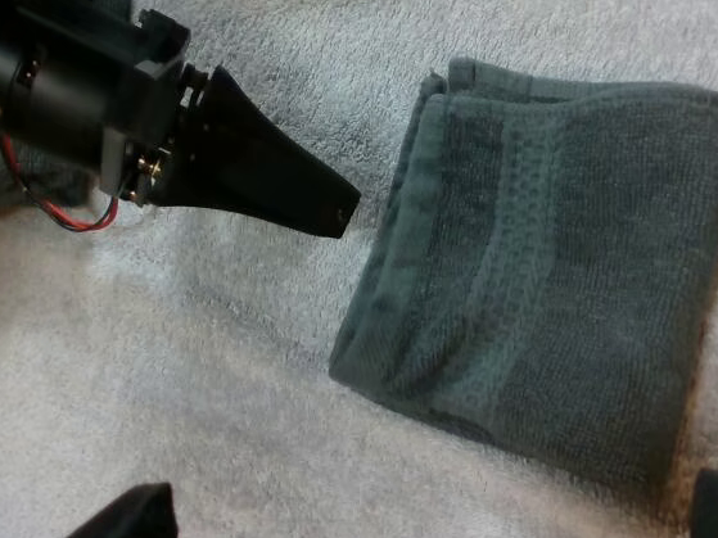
The towel at (560, 280) is at a depth of 0.31 m.
The camera sees the spot at (195, 392) at a depth of 0.40 m.
From where the picture was taken, the spot at (683, 388) is about 0.28 m away.
The spot at (210, 417) is at a depth of 0.39 m.
In the real scene, the towel at (560, 280) and the spot at (683, 388) are separated by 0.06 m, point to point.
The camera depth at the spot at (247, 317) is 0.39 m.
